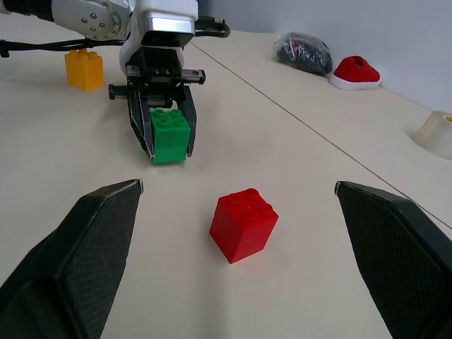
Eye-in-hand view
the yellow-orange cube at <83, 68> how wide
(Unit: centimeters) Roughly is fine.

4 cm

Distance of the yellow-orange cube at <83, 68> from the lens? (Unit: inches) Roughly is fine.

13 in

